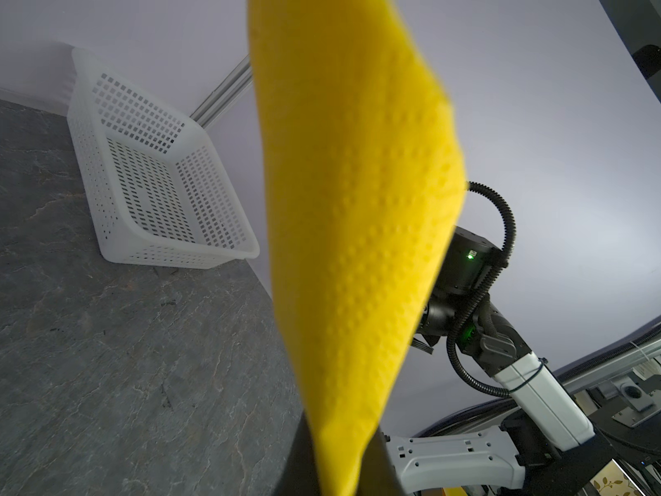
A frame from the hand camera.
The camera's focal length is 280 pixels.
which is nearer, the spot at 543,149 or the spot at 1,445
the spot at 1,445
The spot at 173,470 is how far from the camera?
33 centimetres
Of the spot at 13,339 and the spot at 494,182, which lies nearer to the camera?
the spot at 13,339
